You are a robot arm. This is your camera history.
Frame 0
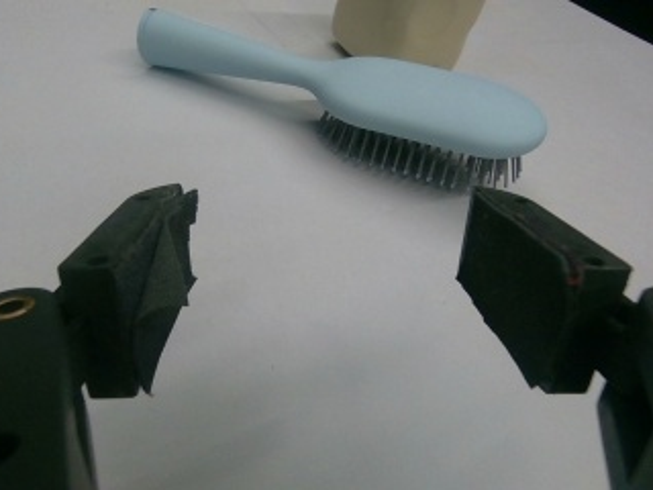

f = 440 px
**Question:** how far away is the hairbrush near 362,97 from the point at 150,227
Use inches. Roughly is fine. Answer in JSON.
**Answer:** {"answer_in": 6}

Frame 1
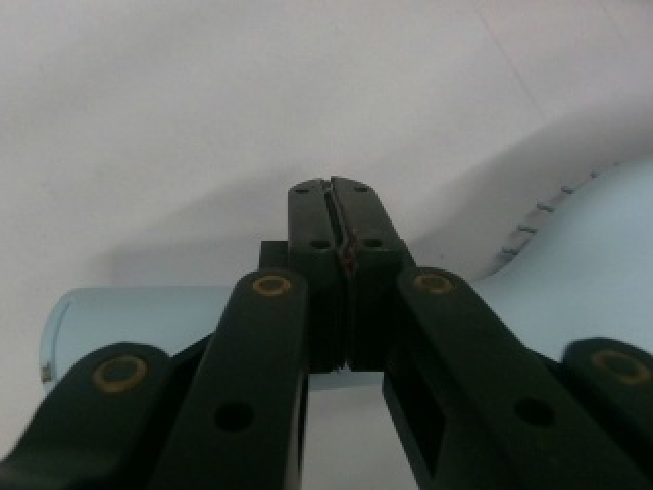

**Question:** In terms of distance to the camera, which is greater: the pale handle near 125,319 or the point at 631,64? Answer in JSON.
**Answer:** {"answer": "point at 631,64"}

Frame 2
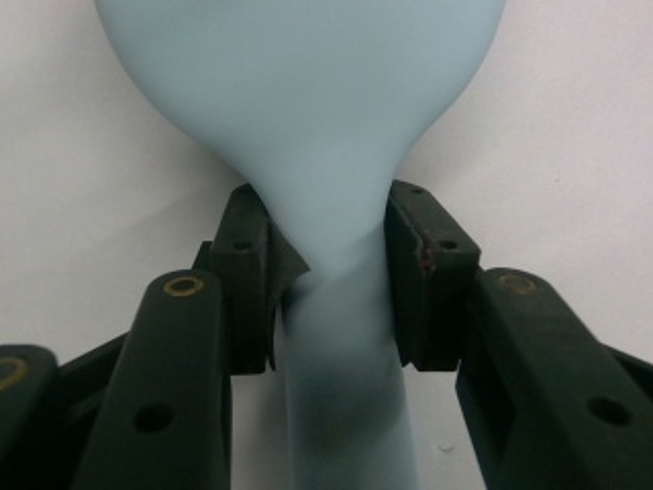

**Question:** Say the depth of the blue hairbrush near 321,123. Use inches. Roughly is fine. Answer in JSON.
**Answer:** {"answer_in": 3}

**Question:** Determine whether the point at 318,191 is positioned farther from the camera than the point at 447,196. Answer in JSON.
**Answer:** {"answer": false}

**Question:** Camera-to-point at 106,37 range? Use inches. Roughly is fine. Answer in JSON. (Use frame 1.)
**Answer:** {"answer_in": 5}

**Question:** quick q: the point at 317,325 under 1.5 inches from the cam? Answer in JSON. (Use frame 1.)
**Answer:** {"answer": false}

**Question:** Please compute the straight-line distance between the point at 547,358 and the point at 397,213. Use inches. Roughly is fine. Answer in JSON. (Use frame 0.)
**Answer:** {"answer_in": 5}

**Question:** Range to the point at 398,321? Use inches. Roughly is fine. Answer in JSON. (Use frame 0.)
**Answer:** {"answer_in": 7}

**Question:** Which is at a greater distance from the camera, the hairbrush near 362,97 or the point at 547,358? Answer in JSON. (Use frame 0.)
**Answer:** {"answer": "hairbrush near 362,97"}

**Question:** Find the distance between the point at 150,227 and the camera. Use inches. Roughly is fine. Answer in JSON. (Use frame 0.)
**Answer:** {"answer_in": 3}

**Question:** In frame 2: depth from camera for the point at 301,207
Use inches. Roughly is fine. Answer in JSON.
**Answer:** {"answer_in": 3}

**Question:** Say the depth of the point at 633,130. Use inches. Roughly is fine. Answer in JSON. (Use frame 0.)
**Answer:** {"answer_in": 14}

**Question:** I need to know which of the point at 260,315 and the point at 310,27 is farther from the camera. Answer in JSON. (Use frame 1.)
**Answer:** {"answer": "point at 310,27"}

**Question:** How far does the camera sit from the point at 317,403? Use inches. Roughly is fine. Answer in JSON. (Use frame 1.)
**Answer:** {"answer_in": 5}

